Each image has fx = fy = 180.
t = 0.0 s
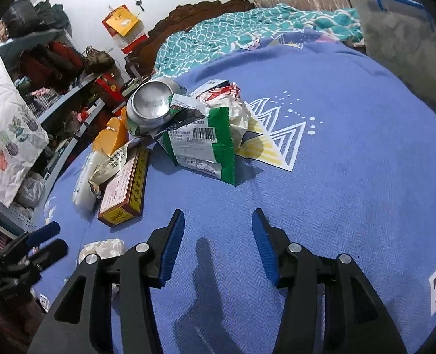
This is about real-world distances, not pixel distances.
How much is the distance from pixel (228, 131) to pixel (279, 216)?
Roughly 7.6 centimeters

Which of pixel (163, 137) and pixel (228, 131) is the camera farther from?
Pixel (163, 137)

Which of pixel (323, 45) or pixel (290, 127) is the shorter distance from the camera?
Pixel (290, 127)

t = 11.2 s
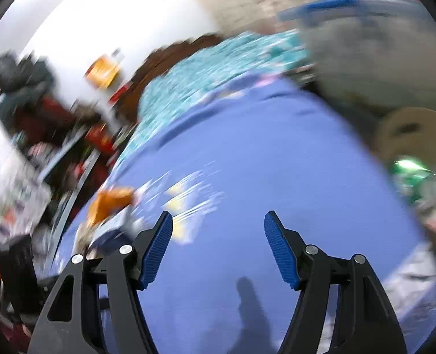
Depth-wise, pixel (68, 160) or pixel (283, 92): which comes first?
Pixel (283, 92)

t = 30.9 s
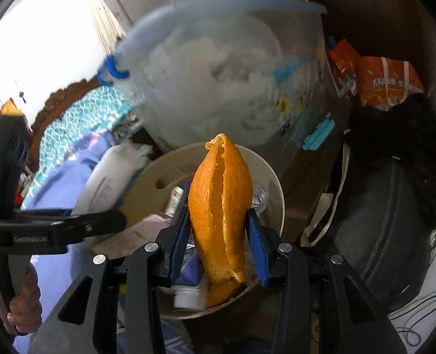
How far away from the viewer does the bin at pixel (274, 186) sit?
Roughly 16.1 centimeters

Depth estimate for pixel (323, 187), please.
Roughly 37.8 centimeters

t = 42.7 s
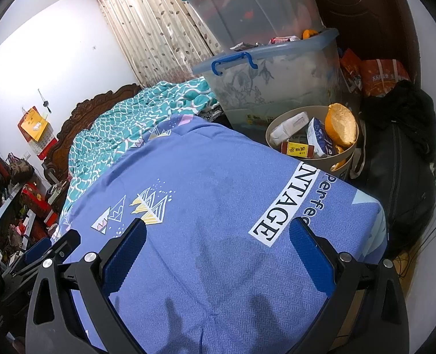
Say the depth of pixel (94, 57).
Roughly 158.9 centimeters

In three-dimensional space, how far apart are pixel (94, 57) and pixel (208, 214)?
Roughly 276.5 centimeters

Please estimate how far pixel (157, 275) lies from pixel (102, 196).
Roughly 43.4 centimeters

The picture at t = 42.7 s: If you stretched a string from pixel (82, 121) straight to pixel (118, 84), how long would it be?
Roughly 72.9 centimeters

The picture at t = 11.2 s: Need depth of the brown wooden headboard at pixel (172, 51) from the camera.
Roughly 181.3 centimeters

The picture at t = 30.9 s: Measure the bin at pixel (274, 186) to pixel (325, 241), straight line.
Roughly 25.5 centimeters

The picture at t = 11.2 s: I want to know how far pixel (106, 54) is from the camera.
Roughly 158.1 centimeters

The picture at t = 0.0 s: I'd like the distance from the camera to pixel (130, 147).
Roughly 24.7 centimeters

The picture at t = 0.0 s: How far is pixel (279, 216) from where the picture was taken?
Roughly 12.2 centimeters

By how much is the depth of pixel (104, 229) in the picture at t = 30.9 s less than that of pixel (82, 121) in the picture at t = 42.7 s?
161.5 centimeters

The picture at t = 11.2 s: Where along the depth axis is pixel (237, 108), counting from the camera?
Roughly 40.4 centimeters

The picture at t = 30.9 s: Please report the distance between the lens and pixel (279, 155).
Roughly 35.3 centimeters

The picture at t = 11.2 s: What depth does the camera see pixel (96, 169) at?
Roughly 177.1 centimeters

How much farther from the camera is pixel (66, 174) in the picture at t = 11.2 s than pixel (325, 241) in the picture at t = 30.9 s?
93.5 centimeters

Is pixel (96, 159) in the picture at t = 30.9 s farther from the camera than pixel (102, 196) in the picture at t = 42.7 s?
No

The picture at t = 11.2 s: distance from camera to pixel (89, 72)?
Roughly 158.8 centimeters

